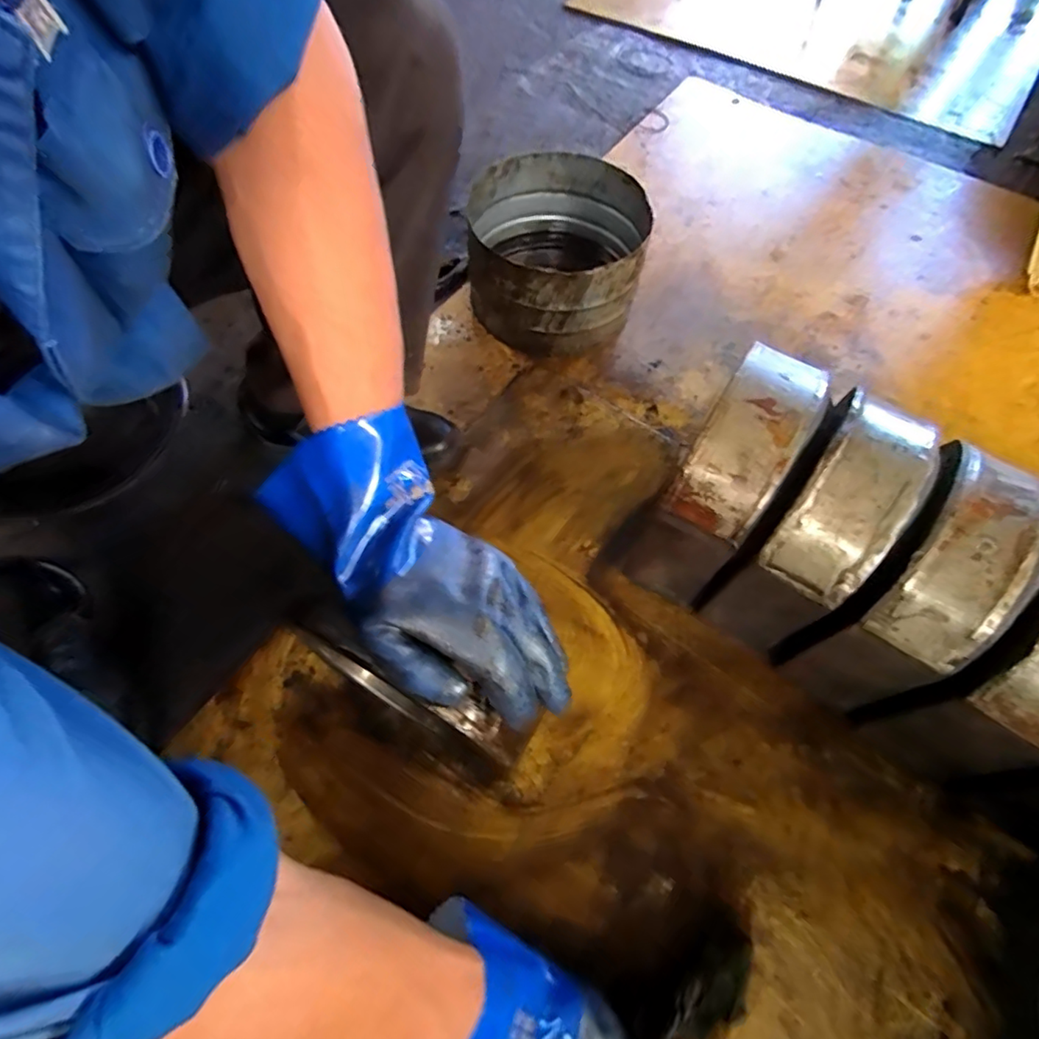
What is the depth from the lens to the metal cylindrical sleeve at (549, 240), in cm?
83.8
